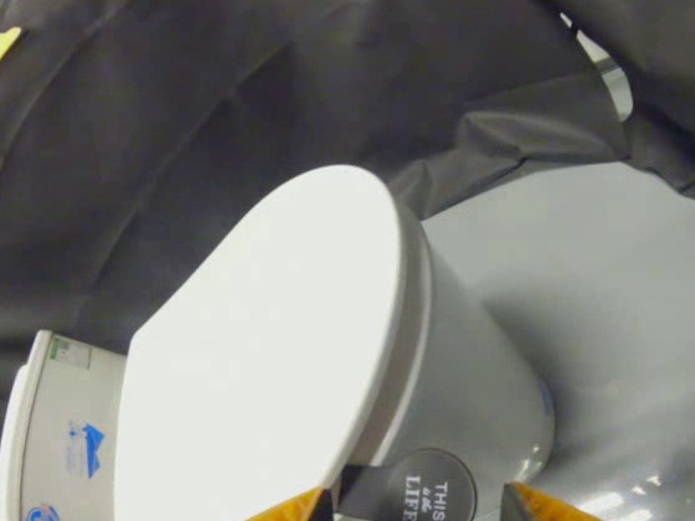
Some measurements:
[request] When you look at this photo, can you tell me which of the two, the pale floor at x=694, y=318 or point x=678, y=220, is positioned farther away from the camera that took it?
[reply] point x=678, y=220
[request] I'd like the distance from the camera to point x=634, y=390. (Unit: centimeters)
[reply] 35.5 cm
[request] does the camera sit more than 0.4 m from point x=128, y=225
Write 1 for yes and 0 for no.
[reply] 1
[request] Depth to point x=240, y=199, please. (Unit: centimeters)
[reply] 92.7 cm
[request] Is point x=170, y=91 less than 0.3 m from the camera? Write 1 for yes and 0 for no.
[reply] 0
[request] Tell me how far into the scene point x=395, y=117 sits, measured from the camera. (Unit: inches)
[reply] 32.7 in
